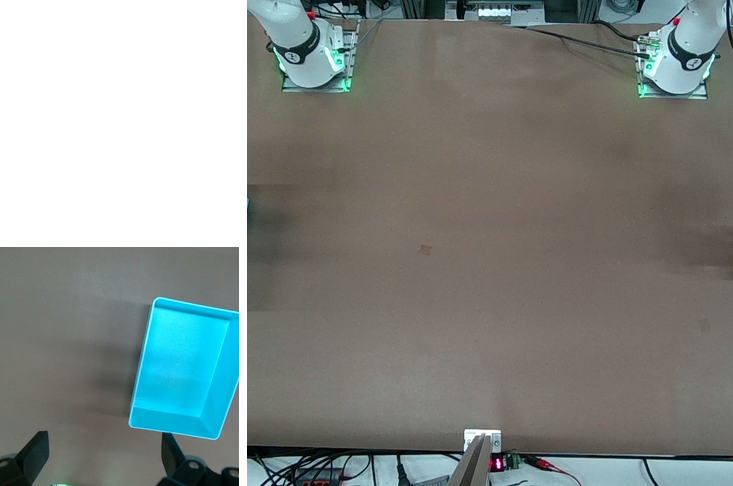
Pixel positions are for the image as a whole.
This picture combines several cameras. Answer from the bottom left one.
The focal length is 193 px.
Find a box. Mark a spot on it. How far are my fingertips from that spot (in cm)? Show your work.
Where the fingertips would meet: pixel (107, 437), depth ≈ 16.4 cm
Box: pixel (230, 381), depth ≈ 48.1 cm
Forward = object depth − fingertip depth = 48.1 − 16.4 = 31.7 cm
Right of the fingertips ≈ 29.0 cm
Down from the fingertips ≈ -2.4 cm
Straight-line distance = √(forward² + right² + down²) = √(31.7² + 29.0² + (-2.4)²) = 43.0 cm
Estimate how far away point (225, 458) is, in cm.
63.2
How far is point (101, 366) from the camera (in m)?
0.553
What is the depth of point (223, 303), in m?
0.509
